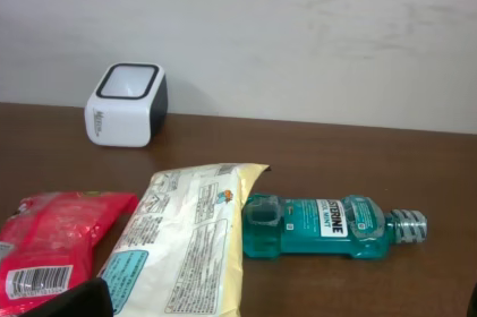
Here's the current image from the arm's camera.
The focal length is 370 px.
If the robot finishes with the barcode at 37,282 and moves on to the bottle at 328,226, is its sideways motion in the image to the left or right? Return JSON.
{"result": "right"}
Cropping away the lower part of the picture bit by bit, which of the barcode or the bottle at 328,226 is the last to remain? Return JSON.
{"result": "the bottle"}
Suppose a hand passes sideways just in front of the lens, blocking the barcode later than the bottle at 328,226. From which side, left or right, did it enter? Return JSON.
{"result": "right"}
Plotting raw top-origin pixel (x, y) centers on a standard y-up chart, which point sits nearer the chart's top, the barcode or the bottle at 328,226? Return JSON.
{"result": "the barcode"}
